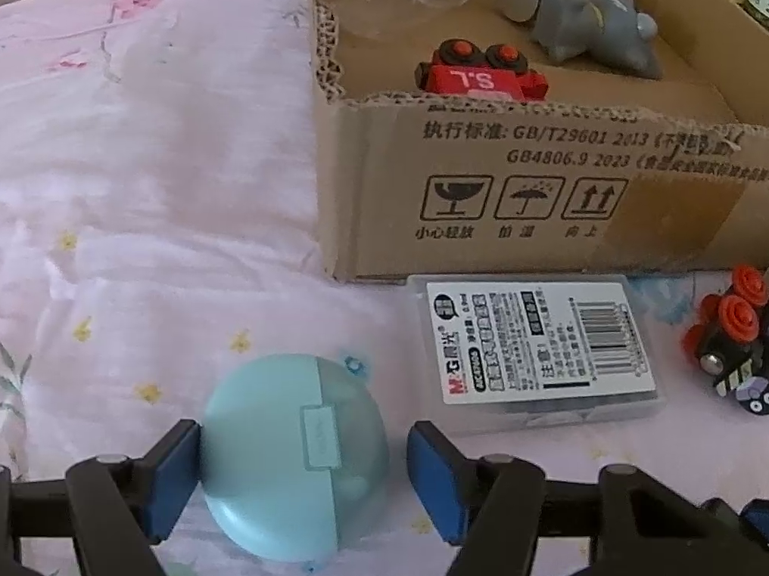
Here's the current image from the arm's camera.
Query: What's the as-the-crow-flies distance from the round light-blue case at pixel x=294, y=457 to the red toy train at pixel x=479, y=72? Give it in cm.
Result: about 16 centimetres
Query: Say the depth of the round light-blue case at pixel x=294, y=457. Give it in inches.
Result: about 5 inches
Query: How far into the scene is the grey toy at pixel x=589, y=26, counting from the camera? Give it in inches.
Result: about 10 inches
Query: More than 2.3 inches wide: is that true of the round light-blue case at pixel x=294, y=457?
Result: no
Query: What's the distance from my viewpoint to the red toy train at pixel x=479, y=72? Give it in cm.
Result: about 20 centimetres
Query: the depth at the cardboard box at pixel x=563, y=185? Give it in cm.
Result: about 16 centimetres
